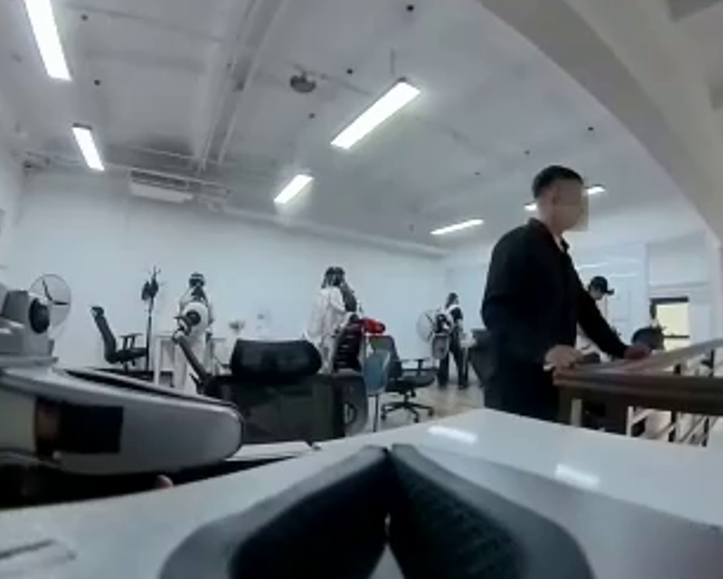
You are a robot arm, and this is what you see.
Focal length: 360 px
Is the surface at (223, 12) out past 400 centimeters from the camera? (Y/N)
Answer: N
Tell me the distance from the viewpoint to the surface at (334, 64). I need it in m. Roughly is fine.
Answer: About 3.06 meters.
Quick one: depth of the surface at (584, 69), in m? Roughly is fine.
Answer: It's roughly 1.13 meters from the lens.
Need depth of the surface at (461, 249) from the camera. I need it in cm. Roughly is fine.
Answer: Roughly 537 centimeters.
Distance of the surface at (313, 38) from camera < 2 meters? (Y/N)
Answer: N
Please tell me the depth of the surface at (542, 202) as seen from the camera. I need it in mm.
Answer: The depth is 1246 millimeters.
